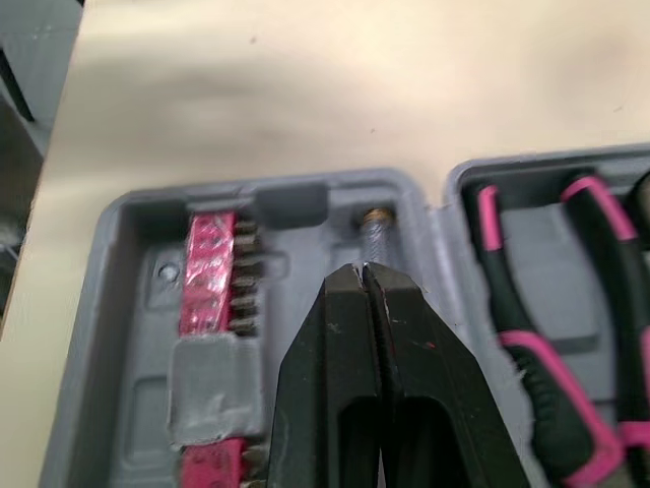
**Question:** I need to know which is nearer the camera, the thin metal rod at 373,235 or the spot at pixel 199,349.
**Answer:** the spot at pixel 199,349

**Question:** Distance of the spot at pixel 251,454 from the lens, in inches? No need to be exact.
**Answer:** 5 in

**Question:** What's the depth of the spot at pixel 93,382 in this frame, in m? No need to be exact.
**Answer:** 0.12 m

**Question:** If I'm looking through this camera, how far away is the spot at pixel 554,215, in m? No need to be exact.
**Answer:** 0.15 m

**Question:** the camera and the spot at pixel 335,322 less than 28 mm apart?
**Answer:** no

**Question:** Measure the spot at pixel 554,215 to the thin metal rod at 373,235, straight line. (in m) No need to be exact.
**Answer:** 0.07 m

